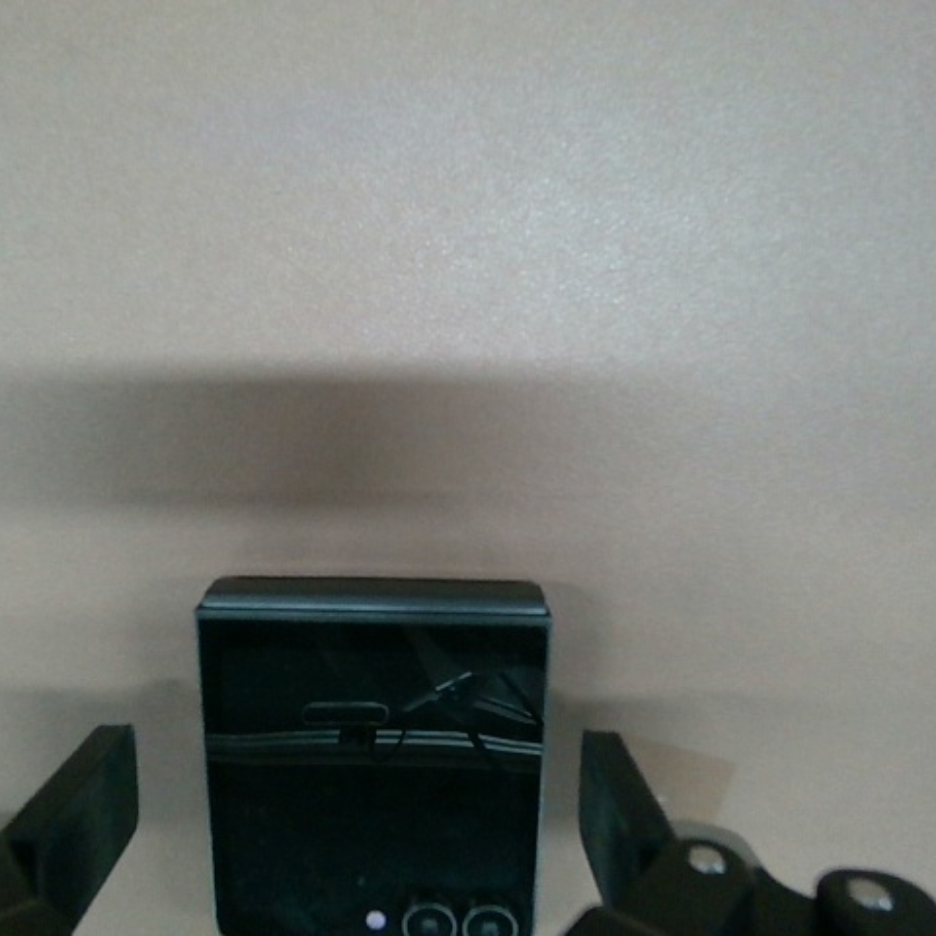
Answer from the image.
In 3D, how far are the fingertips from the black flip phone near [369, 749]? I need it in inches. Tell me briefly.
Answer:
Roughly 0.5 inches.
